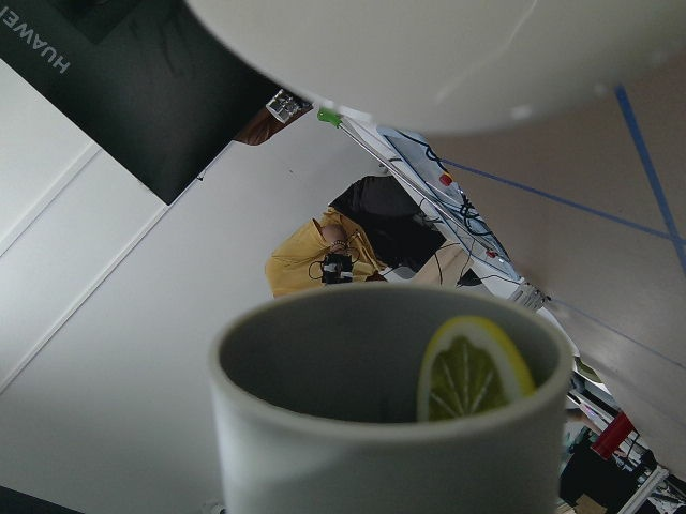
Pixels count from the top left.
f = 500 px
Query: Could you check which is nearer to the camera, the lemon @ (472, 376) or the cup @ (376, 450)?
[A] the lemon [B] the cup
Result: [B] the cup
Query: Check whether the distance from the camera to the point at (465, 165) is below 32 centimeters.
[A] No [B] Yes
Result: [A] No
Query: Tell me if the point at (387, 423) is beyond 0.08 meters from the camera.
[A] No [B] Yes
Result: [B] Yes
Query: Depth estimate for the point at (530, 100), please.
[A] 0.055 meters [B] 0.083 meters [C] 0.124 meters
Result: [C] 0.124 meters
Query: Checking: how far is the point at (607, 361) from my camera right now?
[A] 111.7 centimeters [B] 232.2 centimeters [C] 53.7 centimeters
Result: [A] 111.7 centimeters
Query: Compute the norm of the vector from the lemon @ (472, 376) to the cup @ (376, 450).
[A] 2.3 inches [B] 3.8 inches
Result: [A] 2.3 inches
